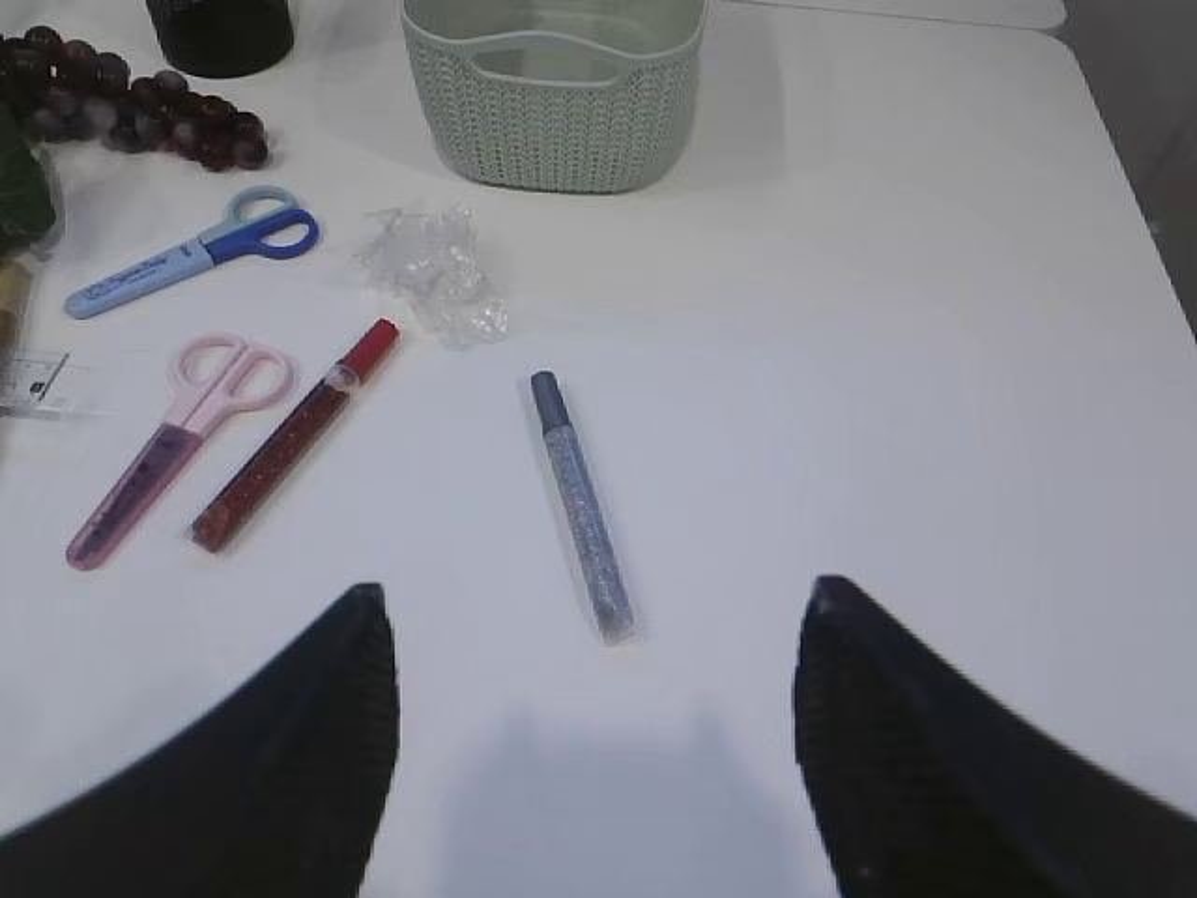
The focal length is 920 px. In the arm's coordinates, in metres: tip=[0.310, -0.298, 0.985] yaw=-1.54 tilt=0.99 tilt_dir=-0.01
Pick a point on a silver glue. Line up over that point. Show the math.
Silver glue: pixel (580, 502)
Spot straight below the gripper: (534, 842)
Offset right in the picture ≈ 0.016 m
Offset up in the picture ≈ 0.127 m
Picture right, in the arm's axes = (cos(yaw), sin(yaw)) = (cos(-1.54), sin(-1.54)) = (0.031, -1.000)
Picture up, in the arm's axes = (-sin(yaw), cos(yaw)) = (1.000, 0.031)
Move = offset right * picture right + offset up * picture up = 0.016 * (0.031, -1.000) + 0.127 * (1.000, 0.031) = (0.127, -0.012) m
New position = tip + move = (0.310, -0.298) + (0.127, -0.012) = (0.437, -0.310) m
Length of the move = sqrt(0.127^2 + (-0.012)^2) = 0.128 m
Lined up already (within 0.02 m)? 0.128 >= 0.02, so no
